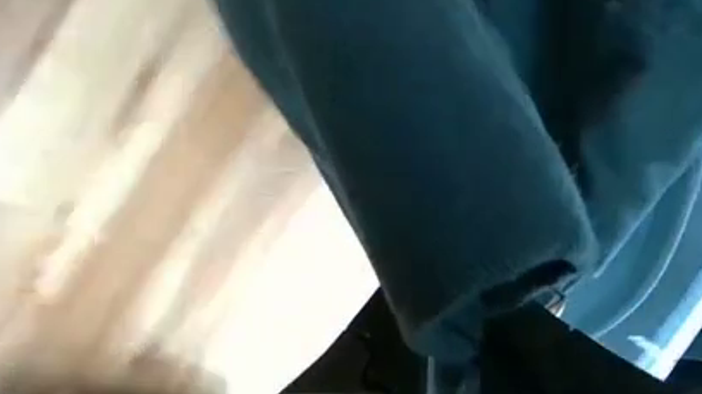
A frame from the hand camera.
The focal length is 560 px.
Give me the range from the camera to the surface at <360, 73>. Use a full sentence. Measured from the camera, the surface at <360, 73> is 87 millimeters away.
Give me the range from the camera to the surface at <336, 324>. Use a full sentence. Measured from the camera, the surface at <336, 324> is 355 millimeters away.
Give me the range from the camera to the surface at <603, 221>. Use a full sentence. Measured from the camera, the surface at <603, 221> is 150 millimeters away.
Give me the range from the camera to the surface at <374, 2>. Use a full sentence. Measured from the camera, the surface at <374, 2> is 88 millimeters away.
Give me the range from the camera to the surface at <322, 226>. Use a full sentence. Measured from the camera, the surface at <322, 226> is 311 millimeters away.
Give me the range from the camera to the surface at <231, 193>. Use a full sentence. Measured from the camera, the surface at <231, 193> is 269 millimeters away.
